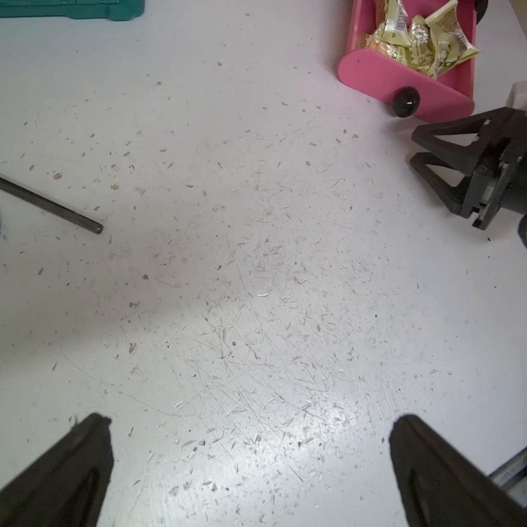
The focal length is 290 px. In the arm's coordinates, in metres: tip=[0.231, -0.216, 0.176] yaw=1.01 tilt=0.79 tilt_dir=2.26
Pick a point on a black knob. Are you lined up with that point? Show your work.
Black knob: pixel (406, 101)
Where the gripper would land, going straight down: (196, 379)
Error right in the picture ≈ 0.230 m
Error up in the picture ≈ 0.288 m
Picture right, in the arm's axes = (cos(yaw), sin(yaw)) = (cos(1.01), sin(1.01)) = (0.532, 0.847)
Picture up, in the arm's axes = (-sin(yaw), cos(yaw)) = (-0.847, 0.532)
Move = error right × picture right + error up × picture up = 0.230 × (0.532, 0.847) + 0.288 × (-0.847, 0.532) = (-0.122, 0.348) m
New position = tip + move = (0.231, -0.216) + (-0.122, 0.348) = (0.109, 0.132) m
Distance to move = √((-0.122)² + 0.348²) = 0.369 m
Lined up (within 0.02 m)? 0.369 ≥ 0.02, so no
